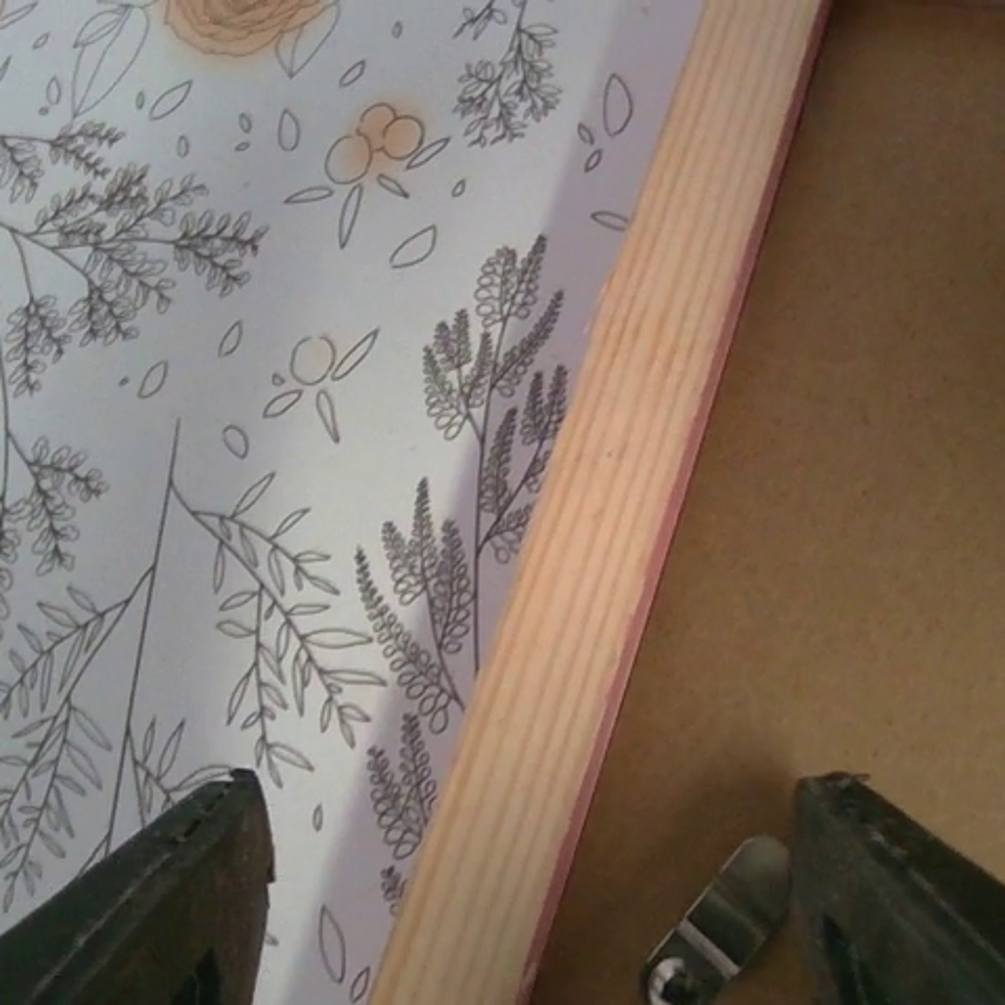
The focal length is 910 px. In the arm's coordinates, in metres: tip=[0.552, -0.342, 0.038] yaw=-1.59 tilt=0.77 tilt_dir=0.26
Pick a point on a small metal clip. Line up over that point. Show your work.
Small metal clip: at (735, 916)
Where the gripper would land: (532, 826)
Gap right in the image ≈ 0.021 m
Gap up in the image ≈ -0.010 m
Image right, in the arm's axes = (cos(yaw), sin(yaw)) = (cos(-1.59), sin(-1.59)) = (-0.019, -1.000)
Image up, in the arm's axes = (-sin(yaw), cos(yaw)) = (1.000, -0.019)
Move = gap right * image right + gap up * image up = 0.021 * (-0.019, -1.000) + (-0.010) * (1.000, -0.019) = (-0.010, -0.021) m
Target = tip + move = (0.552, -0.342) + (-0.010, -0.021) = (0.542, -0.363) m
Distance to move = sqrt((-0.010)^2 + (-0.021)^2) = 0.023 m
Lined up to begin with (within 0.02 m)? 0.023 >= 0.02, so no
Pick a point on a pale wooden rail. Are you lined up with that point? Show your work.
Pale wooden rail: at (463, 947)
Where the gripper would land: (532, 826)
Gap right in the image ≈ -0.008 m
Gap up in the image ≈ -0.013 m
Image right, in the arm's axes = (cos(yaw), sin(yaw)) = (cos(-1.59), sin(-1.59)) = (-0.019, -1.000)
Image up, in the arm's axes = (-sin(yaw), cos(yaw)) = (1.000, -0.019)
Move = gap right * image right + gap up * image up = -0.008 * (-0.019, -1.000) + (-0.013) * (1.000, -0.019) = (-0.013, 0.008) m
Target = tip + move = (0.552, -0.342) + (-0.013, 0.008) = (0.539, -0.334) m
Distance to move = sqrt((-0.013)^2 + 0.008^2) = 0.015 m
Lined up (within 0.02 m)? 0.015 < 0.02, so yes
